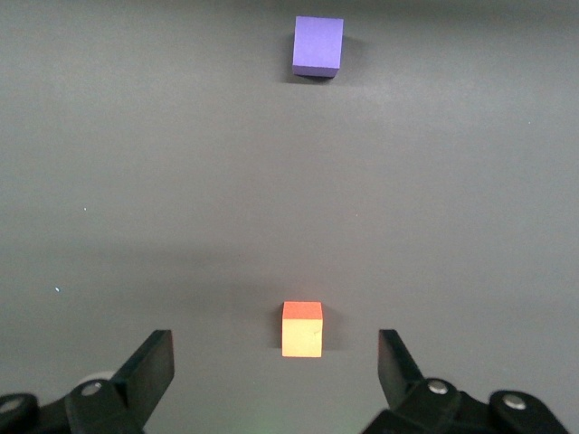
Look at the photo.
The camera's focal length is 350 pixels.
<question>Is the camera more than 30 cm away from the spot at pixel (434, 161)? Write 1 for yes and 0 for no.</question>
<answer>1</answer>
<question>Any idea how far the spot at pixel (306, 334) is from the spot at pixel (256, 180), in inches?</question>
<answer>9.6 in.</answer>
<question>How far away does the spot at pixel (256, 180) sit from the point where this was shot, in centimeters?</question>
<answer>54.0 cm.</answer>
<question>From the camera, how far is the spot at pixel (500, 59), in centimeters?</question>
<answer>50.0 cm.</answer>
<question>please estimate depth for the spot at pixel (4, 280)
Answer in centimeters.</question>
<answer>58.0 cm.</answer>
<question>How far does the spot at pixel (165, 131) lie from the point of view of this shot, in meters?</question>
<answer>0.529 m.</answer>
